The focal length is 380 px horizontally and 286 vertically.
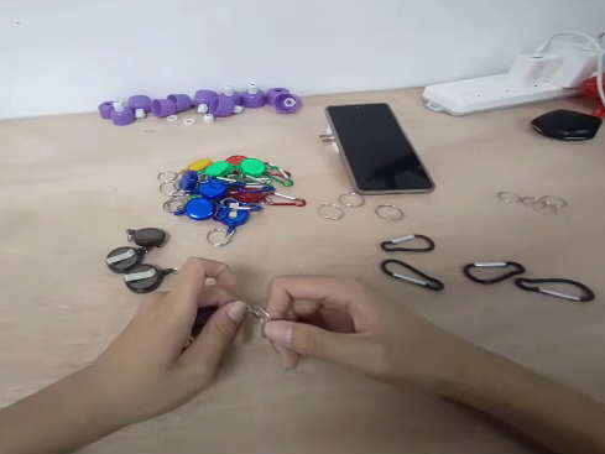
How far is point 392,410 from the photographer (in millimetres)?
313

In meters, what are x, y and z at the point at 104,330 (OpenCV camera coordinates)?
(-0.158, 0.113, 0.318)

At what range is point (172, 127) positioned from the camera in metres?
0.535

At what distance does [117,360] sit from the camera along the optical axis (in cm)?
24.7

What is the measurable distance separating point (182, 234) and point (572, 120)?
0.502 meters

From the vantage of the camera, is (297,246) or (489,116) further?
(489,116)

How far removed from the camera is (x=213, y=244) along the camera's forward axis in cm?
39.1

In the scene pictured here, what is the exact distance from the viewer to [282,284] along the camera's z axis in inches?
11.29

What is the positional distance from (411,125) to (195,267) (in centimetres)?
43.0

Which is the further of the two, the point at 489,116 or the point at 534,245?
the point at 489,116

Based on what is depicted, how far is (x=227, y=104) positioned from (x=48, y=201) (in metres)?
0.314

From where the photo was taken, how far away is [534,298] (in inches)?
15.46

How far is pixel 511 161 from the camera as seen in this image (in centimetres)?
51.4

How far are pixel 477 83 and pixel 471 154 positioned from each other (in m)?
0.183

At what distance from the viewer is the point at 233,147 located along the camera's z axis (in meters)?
0.499

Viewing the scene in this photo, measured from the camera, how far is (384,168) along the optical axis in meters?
0.464

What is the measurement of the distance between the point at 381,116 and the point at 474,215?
0.574 feet

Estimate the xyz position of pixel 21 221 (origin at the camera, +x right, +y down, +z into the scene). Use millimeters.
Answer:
(-312, 5, 382)

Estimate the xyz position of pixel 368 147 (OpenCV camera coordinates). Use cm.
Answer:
(7.5, -12.1, 47.4)

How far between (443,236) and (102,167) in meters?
0.389
